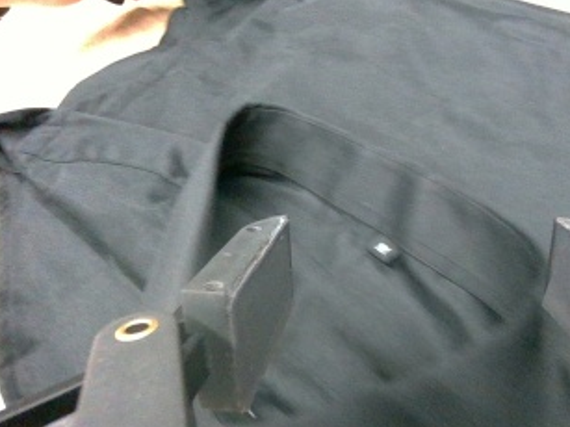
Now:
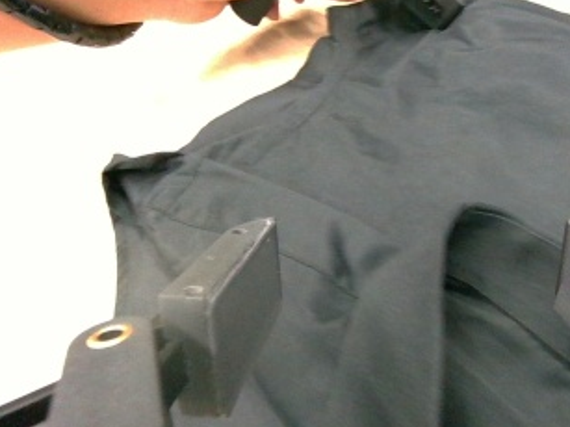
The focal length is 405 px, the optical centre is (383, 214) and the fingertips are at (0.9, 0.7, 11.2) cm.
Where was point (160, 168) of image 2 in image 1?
[30, 121]
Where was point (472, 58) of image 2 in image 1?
[300, 11]
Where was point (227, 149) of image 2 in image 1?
[93, 103]
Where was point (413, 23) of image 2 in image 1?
out of view
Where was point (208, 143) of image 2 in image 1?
[77, 100]
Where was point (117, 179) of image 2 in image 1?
out of view
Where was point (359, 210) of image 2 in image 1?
[198, 133]
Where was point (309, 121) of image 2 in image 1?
[164, 75]
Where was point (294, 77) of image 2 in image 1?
[158, 43]
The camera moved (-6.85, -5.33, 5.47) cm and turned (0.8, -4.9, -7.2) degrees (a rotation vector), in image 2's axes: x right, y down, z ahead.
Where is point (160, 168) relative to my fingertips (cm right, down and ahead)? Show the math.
In image 1: (30, 121)
Lens distortion: small
Without the rotation = (30, 121) rotated by (-0.8, 4.9, 7.2) degrees = (101, 94)
Shift in y = 94 - 168 = -74 px
Pixels from centre = 94 - 214 = -120 px
Depth = (focal length × move down - pixels from centre × move ahead) / shift = (405 × (-5.33) - (-120) × 5.47) / (-74) = (-2158.65 - (-656.4)) / (-74) = -1502.25 / (-74) = 20.3 cm
Right of the camera ≈ -11.3 cm
Down from the camera ≈ -2.4 cm
From the fingertips = (right, down, depth) - fingertips = (-11.3, -2.4, 20.3) - (0.9, 0.7, 11.2) = (-12.2, -3.1, 9.1) cm
If I closed now, would that point be between the fingertips? no
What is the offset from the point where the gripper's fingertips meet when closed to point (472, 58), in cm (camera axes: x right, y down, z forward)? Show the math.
In image 1: (300, 11)
Lens distortion: small
Without the rotation = (300, 11) rotated by (-0.8, 4.9, 7.2) degrees = (361, 14)
Shift in x = 361 - 472 = -111 px
Pixels from centre = 361 - 383 = -22 px
Depth = (focal length × move right - pixels from centre × move ahead) / shift = (405 × (-6.85) - (-22) × 5.47) / (-111) = (-2774.25 - (-120.34)) / (-111) = -2653.91 / (-111) = 23.9 cm
Right of the camera = (x - centre x) × depth / focal length = (472 - 383) × 23.9 / 405 = 5.3 cm
Down from the camera = (y - centre y) × depth / focal length = (58 - 214) × 23.9 / 405 = -9.2 cm
From the fingertips = (right, down, depth) - fingertips = (5.3, -9.2, 23.9) - (0.9, 0.7, 11.2) = (4.4, -9.9, 12.7) cm
If I closed now, would that point be between the fingertips? no
